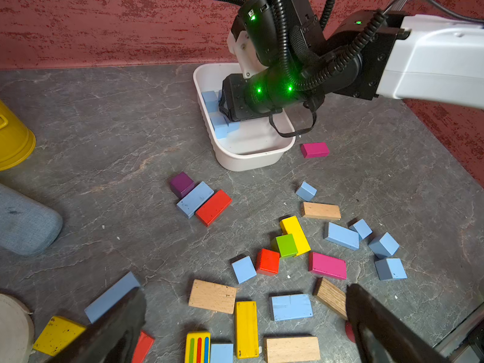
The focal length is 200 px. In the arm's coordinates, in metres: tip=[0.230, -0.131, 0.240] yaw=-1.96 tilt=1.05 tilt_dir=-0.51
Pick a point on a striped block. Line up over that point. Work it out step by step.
Striped block: pixel (197, 347)
Where the gripper would land: (213, 310)
Error right in the image: about -0.016 m
Error up in the image: about -0.036 m
Image right, in the arm's axes = (cos(yaw), sin(yaw)) = (cos(-1.96), sin(-1.96)) = (-0.379, -0.925)
Image up, in the arm's axes = (-sin(yaw), cos(yaw)) = (0.925, -0.379)
Move = error right * image right + error up * image up = -0.016 * (-0.379, -0.925) + (-0.036) * (0.925, -0.379) = (-0.027, 0.028) m
Goal = tip + move = (0.230, -0.131) + (-0.027, 0.028) = (0.203, -0.103) m
Length of the move = sqrt((-0.027)^2 + 0.028^2) = 0.039 m
Already lined up (within 0.02 m)? 0.039 >= 0.02, so no
